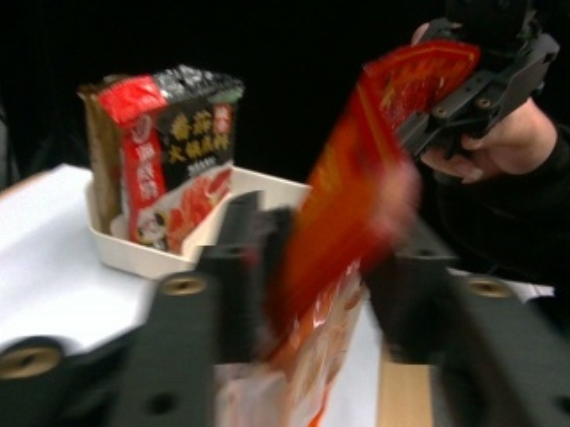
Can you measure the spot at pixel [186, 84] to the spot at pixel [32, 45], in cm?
113.3 cm
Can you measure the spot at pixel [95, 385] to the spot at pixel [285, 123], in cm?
94.7 cm
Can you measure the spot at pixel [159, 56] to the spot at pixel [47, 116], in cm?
55.0 cm
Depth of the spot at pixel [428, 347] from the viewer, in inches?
3.2 in
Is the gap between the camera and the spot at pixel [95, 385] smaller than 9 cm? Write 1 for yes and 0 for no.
1
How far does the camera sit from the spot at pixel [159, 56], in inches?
40.5 in
